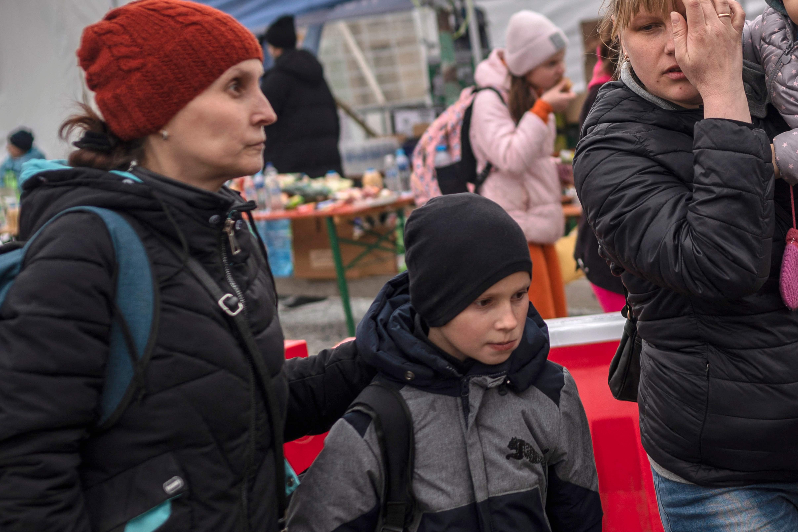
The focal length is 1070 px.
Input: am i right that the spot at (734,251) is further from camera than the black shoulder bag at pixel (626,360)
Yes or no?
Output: No.
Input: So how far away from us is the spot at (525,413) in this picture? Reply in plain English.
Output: I'd estimate 188 centimeters.
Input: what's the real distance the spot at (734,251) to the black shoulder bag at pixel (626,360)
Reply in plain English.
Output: Approximately 46 centimeters.
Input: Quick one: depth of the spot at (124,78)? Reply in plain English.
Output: Depth: 164 centimeters.
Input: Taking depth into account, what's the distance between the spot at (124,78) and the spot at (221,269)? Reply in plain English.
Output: Just about 33 centimeters.
